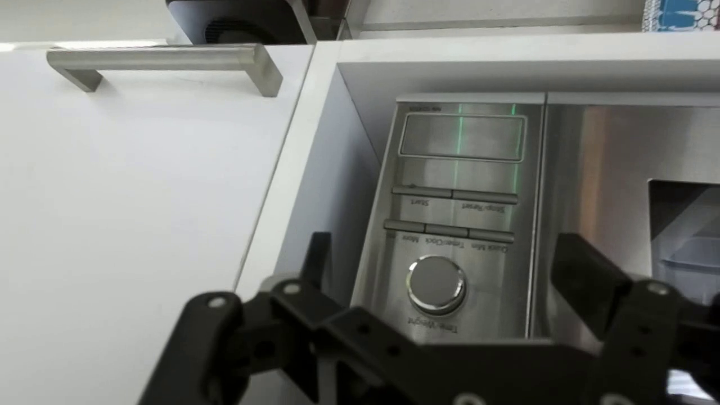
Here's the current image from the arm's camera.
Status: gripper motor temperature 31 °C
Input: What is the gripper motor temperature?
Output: The gripper motor temperature is 31 °C.
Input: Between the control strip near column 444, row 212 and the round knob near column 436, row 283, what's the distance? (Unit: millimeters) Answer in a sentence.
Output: The Euclidean distance from the control strip near column 444, row 212 to the round knob near column 436, row 283 measures 46 millimeters.
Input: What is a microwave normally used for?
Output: Heating or cooking food
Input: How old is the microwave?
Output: Can't tell from the photo
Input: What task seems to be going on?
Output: The gripper seems to be reaching toward the microwave's control panel, perhaps to operate it.
